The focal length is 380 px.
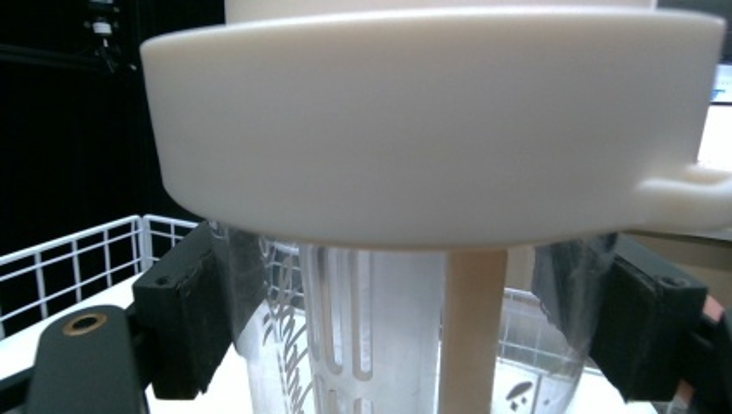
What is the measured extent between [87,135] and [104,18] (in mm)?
357

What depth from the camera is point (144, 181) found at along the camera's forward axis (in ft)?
4.26

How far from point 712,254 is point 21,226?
7.569 ft

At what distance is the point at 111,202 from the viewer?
1.27 m

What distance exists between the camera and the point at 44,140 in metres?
1.06

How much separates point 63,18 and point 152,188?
0.55m

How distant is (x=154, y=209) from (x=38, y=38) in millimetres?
584

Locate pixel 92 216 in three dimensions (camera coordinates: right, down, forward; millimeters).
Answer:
(-897, 33, 1224)

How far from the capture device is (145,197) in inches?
51.82

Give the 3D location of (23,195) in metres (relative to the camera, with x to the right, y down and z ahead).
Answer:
(-0.947, -0.030, 1.032)

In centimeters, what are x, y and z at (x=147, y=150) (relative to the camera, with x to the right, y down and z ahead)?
(-74.8, -19.2, 128.3)

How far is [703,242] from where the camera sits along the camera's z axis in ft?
4.62

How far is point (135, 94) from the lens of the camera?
1.22 metres

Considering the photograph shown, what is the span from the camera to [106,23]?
112.1 cm

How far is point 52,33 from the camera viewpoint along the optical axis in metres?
1.04

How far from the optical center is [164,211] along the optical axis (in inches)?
53.40

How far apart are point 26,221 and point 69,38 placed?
1.774ft

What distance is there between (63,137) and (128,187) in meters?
0.26
